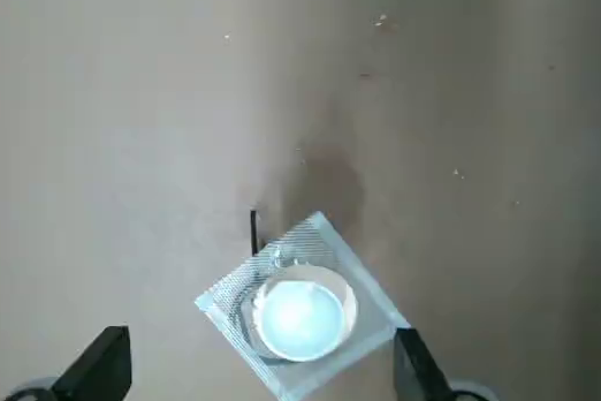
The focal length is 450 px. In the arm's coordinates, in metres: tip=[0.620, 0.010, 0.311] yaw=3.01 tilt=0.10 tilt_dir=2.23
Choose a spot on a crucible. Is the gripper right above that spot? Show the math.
Crucible: at (303, 318)
Where the gripper would land: (264, 179)
Error right in the picture ≈ 0.027 m
Error up in the picture ≈ -0.081 m
Picture right, in the arm's axes = (cos(yaw), sin(yaw)) = (cos(3.01), sin(3.01)) = (-0.991, 0.131)
Picture up, in the arm's axes = (-sin(yaw), cos(yaw)) = (-0.131, -0.991)
Move = error right * picture right + error up * picture up = 0.027 * (-0.991, 0.131) + (-0.081) * (-0.131, -0.991) = (-0.016, 0.084) m
Goal = tip + move = (0.620, 0.010) + (-0.016, 0.084) = (0.604, 0.094) m
Length of the move = sqrt((-0.016)^2 + 0.084^2) = 0.086 m
Lined up (within 0.02 m)? 0.086 >= 0.02, so no
